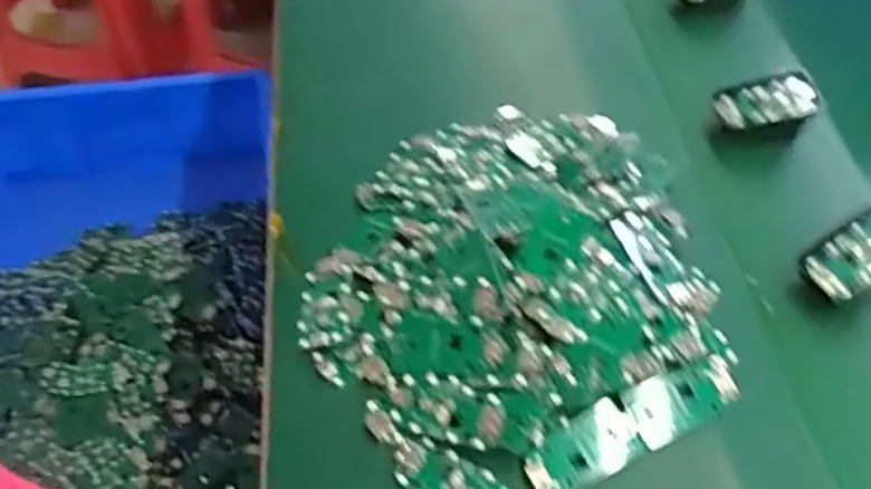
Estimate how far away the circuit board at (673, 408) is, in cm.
45.0
